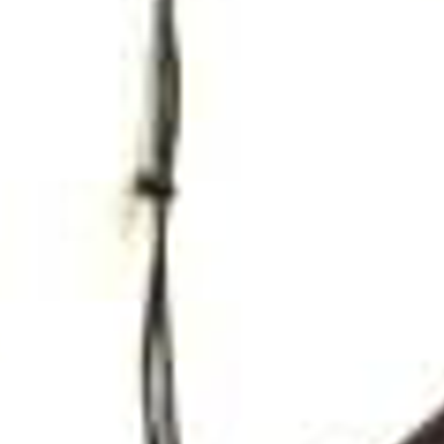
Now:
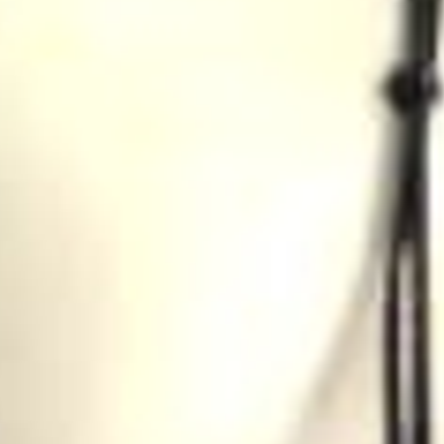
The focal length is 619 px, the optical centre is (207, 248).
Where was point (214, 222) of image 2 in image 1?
[6, 263]
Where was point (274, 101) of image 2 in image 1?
[51, 168]
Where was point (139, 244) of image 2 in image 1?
out of view
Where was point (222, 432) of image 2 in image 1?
[22, 420]
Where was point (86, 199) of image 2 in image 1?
out of view
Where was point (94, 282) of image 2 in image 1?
out of view
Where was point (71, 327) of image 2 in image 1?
out of view
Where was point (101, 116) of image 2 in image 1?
out of view
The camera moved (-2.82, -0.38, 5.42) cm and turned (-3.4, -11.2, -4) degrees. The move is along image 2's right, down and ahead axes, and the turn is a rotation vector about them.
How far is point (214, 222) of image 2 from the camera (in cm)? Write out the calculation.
Same point in image 1: (6, 263)
Lens distortion: too large to triangulate
Estimated depth ≈ 15.3 cm
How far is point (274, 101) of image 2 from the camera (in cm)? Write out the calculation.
Same point in image 1: (51, 168)
Lens distortion: too large to triangulate
Estimated depth ≈ 16.2 cm
